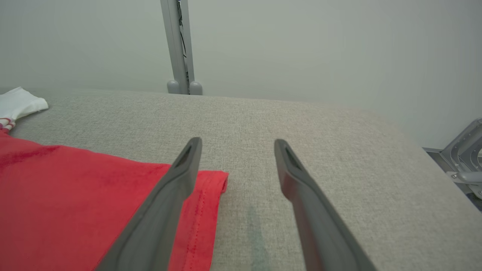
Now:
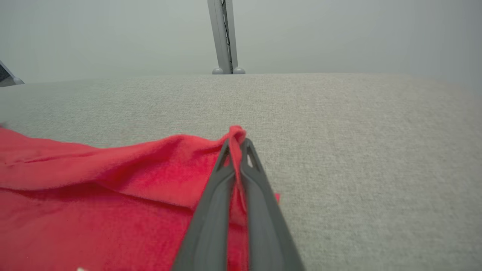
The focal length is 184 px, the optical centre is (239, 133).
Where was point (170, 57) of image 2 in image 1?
[119, 64]
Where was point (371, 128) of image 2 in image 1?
[306, 167]
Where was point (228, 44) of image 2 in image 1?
[184, 57]
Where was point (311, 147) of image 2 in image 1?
[247, 191]
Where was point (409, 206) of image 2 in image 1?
hidden
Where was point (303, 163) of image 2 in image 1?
[236, 211]
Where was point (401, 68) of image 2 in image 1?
[344, 93]
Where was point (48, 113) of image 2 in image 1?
out of view
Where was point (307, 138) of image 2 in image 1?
[244, 180]
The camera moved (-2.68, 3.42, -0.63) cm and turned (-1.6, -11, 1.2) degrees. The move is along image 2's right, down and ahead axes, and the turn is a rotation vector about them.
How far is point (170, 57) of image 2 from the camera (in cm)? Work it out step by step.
Match in image 1: (119, 64)
Lens distortion: small
Without the rotation = (119, 64) rotated by (1.6, 11, -1.2) degrees = (162, 67)
Parallax in y = 67 - 57 = 10 px
Pixels from centre = 67 - 133 = -66 px
Depth = (focal length * move down - pixels from centre * move ahead) / parallax = (184 * 3.42 - (-66) * (-0.63)) / 10 = (629.28 - 41.58) / 10 = 587.7 / 10 = 58.8 cm
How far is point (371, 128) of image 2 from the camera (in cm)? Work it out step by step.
Match in image 1: (306, 167)
Lens distortion: small
Without the rotation = (306, 167) rotated by (1.6, 11, -1.2) degrees = (350, 163)
Parallax in y = 163 - 128 = 35 px
Pixels from centre = 163 - 133 = 30 px
Depth = (focal length * move down - pixels from centre * move ahead) / parallax = (184 * 3.42 - 30 * (-0.63)) / 35 = (629.28 - (-18.9)) / 35 = 648.18 / 35 = 18.5 cm
